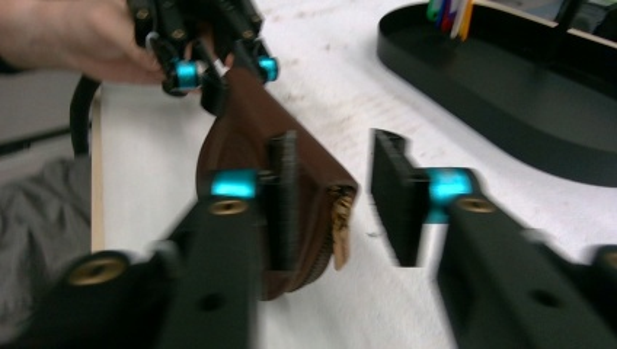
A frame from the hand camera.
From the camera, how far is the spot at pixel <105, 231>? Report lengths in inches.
about 8.3 inches
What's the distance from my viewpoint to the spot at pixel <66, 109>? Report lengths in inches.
about 62.4 inches
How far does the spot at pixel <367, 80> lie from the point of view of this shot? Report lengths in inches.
about 12.7 inches
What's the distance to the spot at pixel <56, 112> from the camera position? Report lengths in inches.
about 61.8 inches
